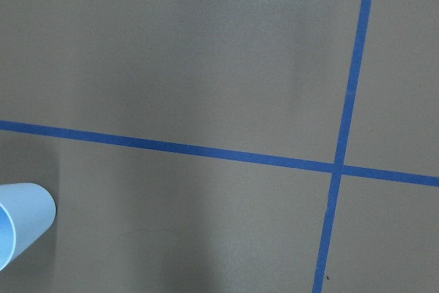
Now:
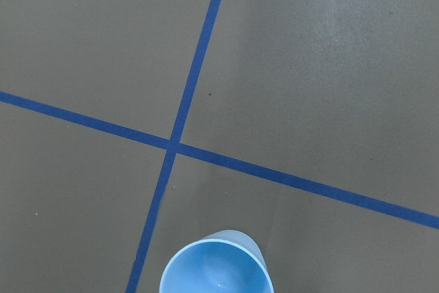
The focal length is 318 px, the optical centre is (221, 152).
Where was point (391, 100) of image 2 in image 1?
[134, 54]
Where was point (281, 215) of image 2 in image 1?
[65, 164]
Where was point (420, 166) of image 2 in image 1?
[163, 106]
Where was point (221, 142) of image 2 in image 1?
[3, 109]
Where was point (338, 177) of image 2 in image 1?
[103, 124]
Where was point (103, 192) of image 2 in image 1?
out of view
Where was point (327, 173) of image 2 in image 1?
[94, 123]
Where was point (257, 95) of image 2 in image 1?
[25, 64]
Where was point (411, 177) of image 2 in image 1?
[159, 116]
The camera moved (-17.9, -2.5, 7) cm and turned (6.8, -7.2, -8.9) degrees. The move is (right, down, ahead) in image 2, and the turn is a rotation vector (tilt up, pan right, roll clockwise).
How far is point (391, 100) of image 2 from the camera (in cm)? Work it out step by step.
Same point in image 1: (134, 54)
Lens distortion: small
Corrected for the turn = (134, 54) rotated by (-6.8, 7.2, 8.9) degrees = (190, 87)
Shift in x = 190 − 391 = -201 px
Pixels from centre = 190 − 221 = -31 px
Depth = (focal length × move right − pixels from centre × move ahead) ÷ shift = (318 × (-17.9) − (-31) × 7) ÷ (-201) = (-5692.2 − (-217)) ÷ (-201) = -5475.2 ÷ (-201) = 27.2 cm
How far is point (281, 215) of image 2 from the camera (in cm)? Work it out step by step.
Same point in image 1: (65, 164)
Lens distortion: small
Corrected for the turn = (65, 164) rotated by (-6.8, 7.2, 8.9) degrees = (108, 180)
Shift in x = 108 − 281 = -173 px
Pixels from centre = 108 − 221 = -113 px
Depth = (focal length × move right − pixels from centre × move ahead) ÷ shift = (318 × (-17.9) − (-113) × 7) ÷ (-173) = (-5692.2 − (-791)) ÷ (-173) = -4901.2 ÷ (-173) = 28.3 cm
